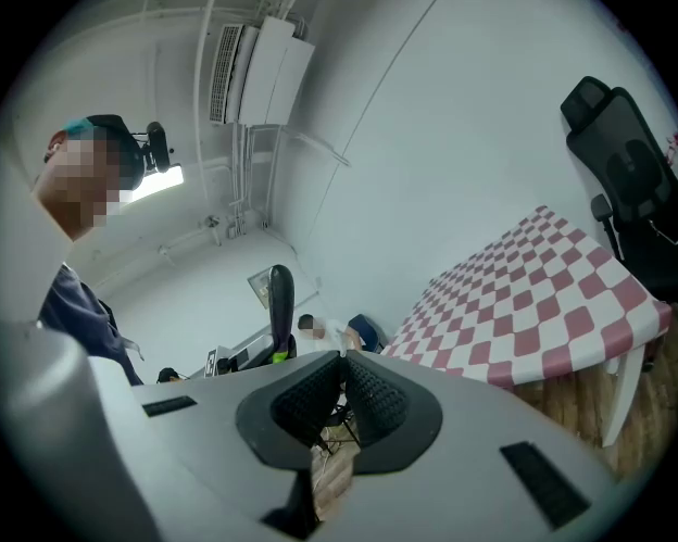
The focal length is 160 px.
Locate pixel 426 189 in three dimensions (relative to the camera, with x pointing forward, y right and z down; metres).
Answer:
(1.018, 0.624, -0.584)

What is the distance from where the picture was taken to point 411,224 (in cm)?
122.4

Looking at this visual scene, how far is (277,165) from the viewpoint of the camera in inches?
76.81

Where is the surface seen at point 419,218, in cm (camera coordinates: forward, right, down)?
(115.1, 62.1, -40.1)

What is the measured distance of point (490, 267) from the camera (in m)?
0.651

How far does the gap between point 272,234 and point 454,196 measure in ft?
8.931

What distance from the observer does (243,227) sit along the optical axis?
246.8 centimetres

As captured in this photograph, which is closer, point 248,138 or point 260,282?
point 248,138

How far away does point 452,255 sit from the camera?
3.579ft

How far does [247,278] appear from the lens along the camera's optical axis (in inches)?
89.72

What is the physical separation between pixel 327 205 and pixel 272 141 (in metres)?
1.195

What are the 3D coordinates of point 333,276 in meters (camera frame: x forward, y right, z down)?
(2.304, -0.084, 0.077)

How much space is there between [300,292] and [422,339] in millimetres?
2095

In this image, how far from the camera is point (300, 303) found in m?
2.447

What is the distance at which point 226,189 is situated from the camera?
1.799m

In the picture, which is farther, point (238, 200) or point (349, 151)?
point (238, 200)

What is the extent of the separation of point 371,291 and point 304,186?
151.5cm

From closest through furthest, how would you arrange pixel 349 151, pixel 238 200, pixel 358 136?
1. pixel 358 136
2. pixel 349 151
3. pixel 238 200

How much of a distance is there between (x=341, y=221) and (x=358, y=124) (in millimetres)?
944

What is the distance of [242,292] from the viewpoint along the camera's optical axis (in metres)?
2.166

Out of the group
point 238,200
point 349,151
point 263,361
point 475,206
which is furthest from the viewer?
point 238,200

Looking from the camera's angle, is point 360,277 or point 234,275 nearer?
point 360,277

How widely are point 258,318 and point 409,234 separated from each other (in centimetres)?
211.5
